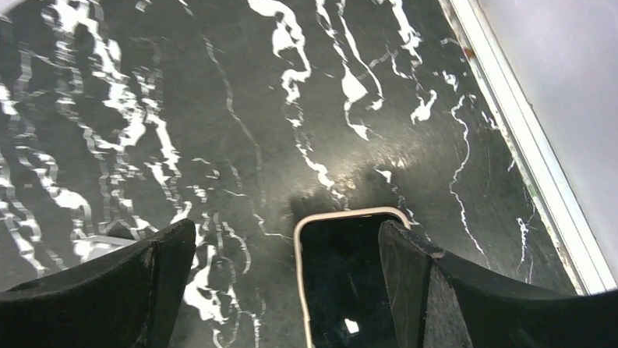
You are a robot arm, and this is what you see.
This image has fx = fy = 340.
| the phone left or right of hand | right |
